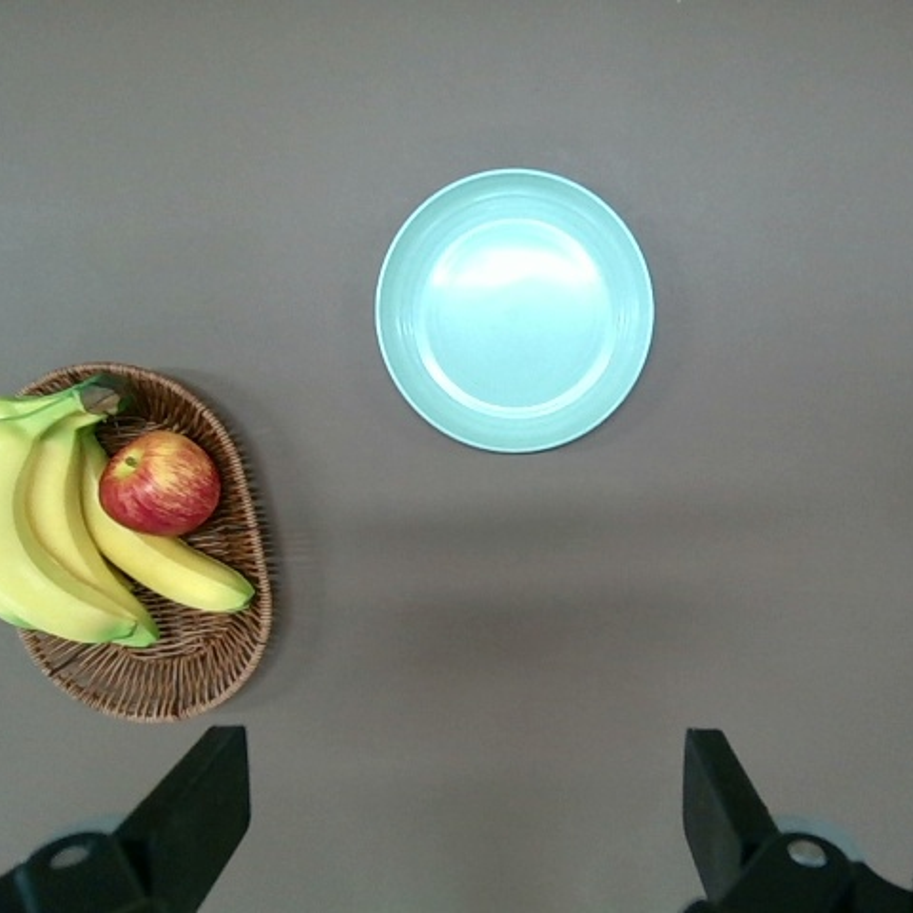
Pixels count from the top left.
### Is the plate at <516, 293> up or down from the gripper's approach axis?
up

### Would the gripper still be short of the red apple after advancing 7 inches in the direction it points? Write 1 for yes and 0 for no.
1

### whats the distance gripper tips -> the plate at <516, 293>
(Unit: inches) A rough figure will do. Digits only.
16

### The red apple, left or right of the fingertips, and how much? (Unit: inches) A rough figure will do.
left 9

